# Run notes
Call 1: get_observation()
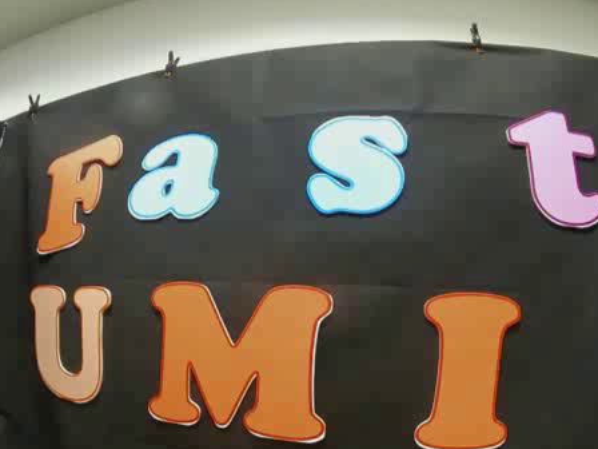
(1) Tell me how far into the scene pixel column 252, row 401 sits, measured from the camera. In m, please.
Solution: 0.723m from the camera.
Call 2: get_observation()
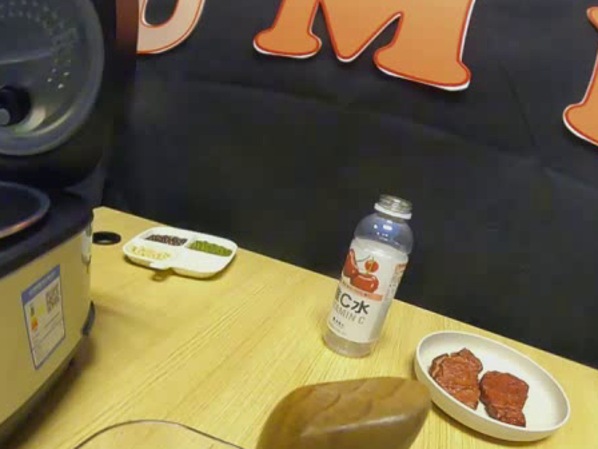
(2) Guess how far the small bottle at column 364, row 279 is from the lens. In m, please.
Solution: Approximately 0.446m.
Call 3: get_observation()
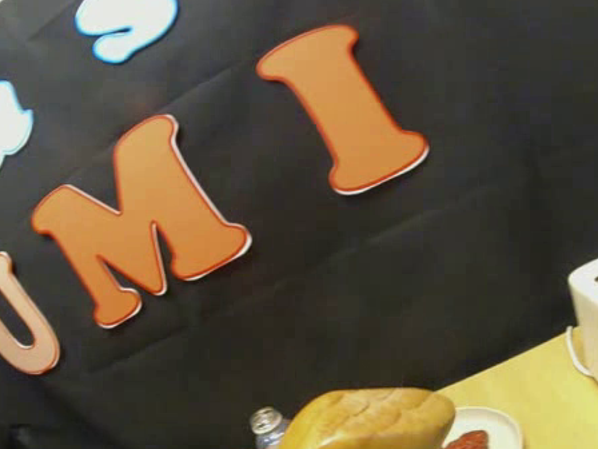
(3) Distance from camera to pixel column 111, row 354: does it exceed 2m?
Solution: No.
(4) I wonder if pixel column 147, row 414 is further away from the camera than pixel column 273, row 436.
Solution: Yes.
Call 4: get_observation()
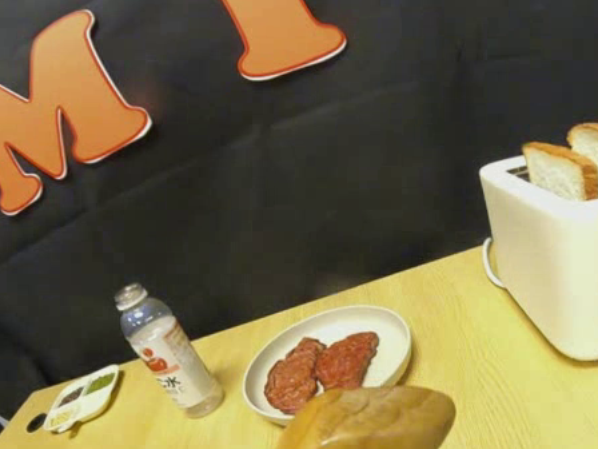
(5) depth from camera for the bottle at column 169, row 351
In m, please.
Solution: 0.460m.
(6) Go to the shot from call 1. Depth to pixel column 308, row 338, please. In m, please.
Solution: Roughly 0.736m.
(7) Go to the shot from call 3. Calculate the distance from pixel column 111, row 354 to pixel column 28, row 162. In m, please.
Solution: About 0.486m, straight-line.
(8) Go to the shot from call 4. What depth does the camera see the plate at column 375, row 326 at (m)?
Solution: Estimated at 0.503m.
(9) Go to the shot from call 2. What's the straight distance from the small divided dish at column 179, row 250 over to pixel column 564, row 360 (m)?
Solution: About 0.656m apart.
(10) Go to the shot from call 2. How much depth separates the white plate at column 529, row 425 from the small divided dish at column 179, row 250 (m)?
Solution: Looks like 0.298m.
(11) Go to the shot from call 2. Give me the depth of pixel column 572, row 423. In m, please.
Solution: Pixel column 572, row 423 sits about 0.389m away.
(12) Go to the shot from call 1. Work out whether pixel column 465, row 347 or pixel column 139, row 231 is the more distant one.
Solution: Pixel column 139, row 231 is deeper.
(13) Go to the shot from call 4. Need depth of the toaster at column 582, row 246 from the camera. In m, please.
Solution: 0.272m.
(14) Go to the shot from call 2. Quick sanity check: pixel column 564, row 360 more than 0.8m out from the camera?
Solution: No.
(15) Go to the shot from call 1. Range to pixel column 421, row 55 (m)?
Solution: Its depth is about 0.902m.
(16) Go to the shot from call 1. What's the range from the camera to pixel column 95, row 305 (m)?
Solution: It's roughly 0.875m from the lens.
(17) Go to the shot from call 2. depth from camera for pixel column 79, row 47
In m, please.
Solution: Approximately 0.256m.
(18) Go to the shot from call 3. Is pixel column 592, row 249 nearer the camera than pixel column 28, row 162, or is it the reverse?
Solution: It's pixel column 592, row 249.
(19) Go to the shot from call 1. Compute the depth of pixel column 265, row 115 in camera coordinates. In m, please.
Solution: About 0.922m from the camera.
